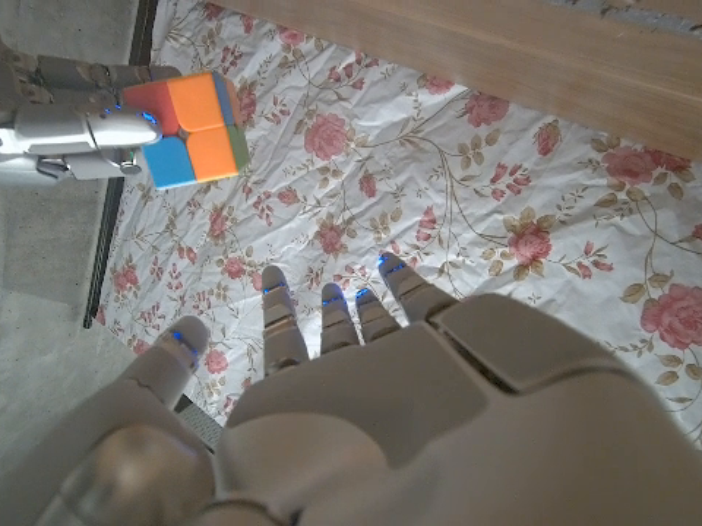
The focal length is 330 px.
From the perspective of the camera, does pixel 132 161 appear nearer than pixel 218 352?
Yes

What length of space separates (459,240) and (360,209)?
18.0 cm

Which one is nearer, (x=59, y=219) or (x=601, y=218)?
(x=601, y=218)

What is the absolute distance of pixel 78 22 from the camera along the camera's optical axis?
67.0cm

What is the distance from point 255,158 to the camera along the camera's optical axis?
67.2 centimetres

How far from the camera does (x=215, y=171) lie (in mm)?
178

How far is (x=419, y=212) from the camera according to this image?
57.3cm

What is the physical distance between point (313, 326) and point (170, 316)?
0.423m

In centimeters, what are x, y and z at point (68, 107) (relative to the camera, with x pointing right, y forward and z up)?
(-13.6, 14.7, 6.9)

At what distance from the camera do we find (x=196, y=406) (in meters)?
0.851

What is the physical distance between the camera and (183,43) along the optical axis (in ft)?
2.297

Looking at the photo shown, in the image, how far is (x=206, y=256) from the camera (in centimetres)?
74.4

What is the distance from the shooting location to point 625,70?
0.337 m

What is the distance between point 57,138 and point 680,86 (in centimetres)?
48.1

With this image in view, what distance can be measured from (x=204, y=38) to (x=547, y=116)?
0.670m

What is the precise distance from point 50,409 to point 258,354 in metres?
0.863

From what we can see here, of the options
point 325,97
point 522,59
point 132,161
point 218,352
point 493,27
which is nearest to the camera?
point 132,161

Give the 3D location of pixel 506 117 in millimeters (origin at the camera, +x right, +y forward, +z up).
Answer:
(235, 529, 205)

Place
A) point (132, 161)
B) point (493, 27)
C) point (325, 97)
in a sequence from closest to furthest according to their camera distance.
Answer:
point (132, 161)
point (493, 27)
point (325, 97)

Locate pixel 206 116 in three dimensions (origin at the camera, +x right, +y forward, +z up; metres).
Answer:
(-0.078, 0.171, 0.072)

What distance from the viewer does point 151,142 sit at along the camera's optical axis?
165mm

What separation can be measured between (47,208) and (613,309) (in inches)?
46.65

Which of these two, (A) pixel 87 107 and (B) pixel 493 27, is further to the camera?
(B) pixel 493 27
